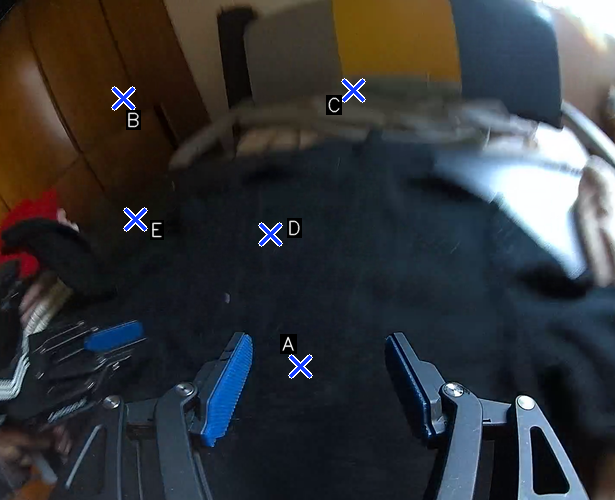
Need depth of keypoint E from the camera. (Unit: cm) 41.3 cm.
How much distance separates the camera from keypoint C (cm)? 67.2 cm.
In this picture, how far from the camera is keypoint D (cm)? 26.0 cm.
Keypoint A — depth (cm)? 15.9 cm.
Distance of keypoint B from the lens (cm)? 81.7 cm.
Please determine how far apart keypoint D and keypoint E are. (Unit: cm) 32.5 cm.
